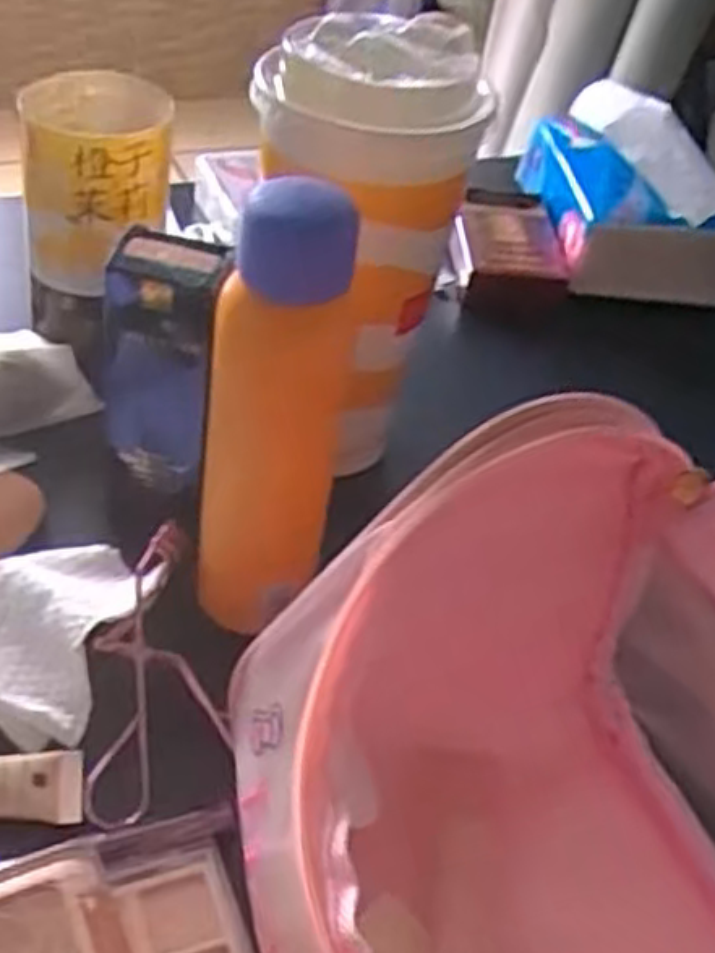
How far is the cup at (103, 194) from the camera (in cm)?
47.1
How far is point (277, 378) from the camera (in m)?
0.33
